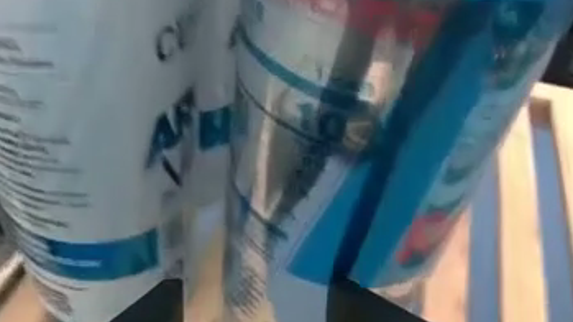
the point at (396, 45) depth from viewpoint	8cm.
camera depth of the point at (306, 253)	11cm.
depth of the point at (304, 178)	10cm.
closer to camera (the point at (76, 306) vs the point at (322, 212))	The point at (322, 212).
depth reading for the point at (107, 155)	11cm.
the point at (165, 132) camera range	12cm.
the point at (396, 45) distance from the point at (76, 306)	12cm.
